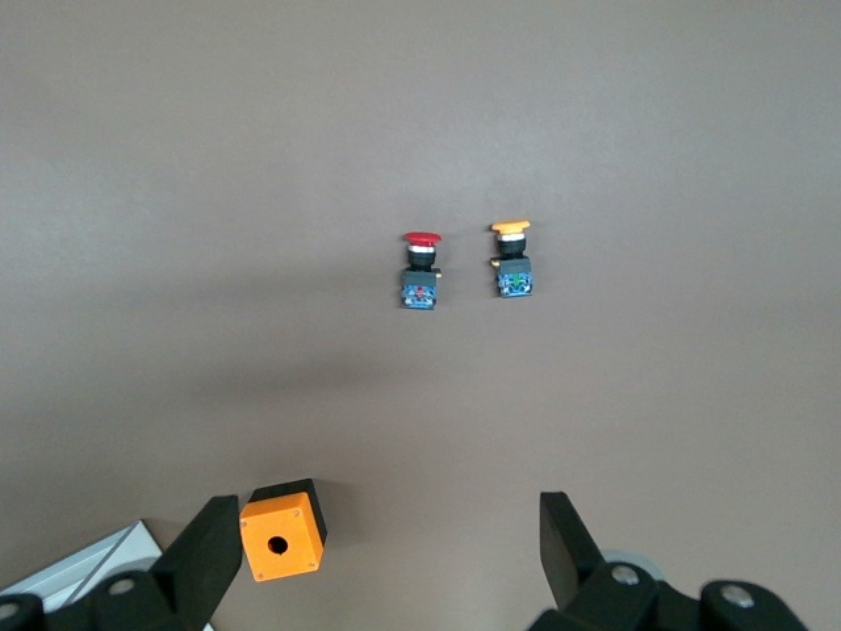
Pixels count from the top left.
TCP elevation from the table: 396 millimeters.
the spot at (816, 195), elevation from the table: 0 millimeters.
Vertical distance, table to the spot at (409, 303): 25 millimeters.
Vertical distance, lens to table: 544 millimeters.
